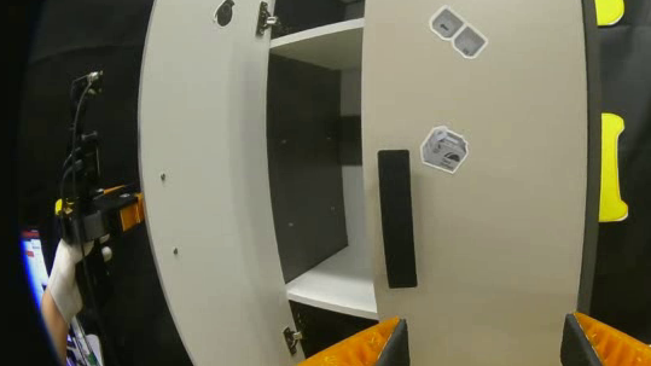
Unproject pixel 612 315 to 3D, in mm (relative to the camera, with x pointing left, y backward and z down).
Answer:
(-738, -696, 424)

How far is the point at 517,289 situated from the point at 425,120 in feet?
0.74

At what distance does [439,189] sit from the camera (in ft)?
1.11

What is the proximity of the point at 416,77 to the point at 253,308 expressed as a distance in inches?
16.95

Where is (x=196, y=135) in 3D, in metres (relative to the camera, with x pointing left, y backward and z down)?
(0.182, -0.457, -0.069)

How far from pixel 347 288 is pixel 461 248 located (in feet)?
0.92

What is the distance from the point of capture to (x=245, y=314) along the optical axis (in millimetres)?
508

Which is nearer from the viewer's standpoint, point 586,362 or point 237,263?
point 586,362

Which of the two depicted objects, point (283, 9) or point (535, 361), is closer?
point (535, 361)

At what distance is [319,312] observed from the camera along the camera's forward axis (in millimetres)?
652

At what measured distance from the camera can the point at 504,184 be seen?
330 millimetres

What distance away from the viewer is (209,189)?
48.0 cm

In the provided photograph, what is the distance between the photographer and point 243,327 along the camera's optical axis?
0.50 metres

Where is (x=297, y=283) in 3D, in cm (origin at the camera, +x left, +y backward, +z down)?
(5.9, -61.7, 19.2)

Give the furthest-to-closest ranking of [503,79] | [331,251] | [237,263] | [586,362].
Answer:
[331,251]
[237,263]
[503,79]
[586,362]

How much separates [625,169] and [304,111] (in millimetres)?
733

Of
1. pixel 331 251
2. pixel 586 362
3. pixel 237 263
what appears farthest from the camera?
pixel 331 251

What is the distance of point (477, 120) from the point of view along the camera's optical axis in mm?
325

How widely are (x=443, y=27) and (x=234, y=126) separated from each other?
1.076 feet

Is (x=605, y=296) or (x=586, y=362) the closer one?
(x=586, y=362)

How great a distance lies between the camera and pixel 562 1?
0.925ft

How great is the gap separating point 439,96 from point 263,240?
1.209 feet

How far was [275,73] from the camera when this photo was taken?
1.946 ft
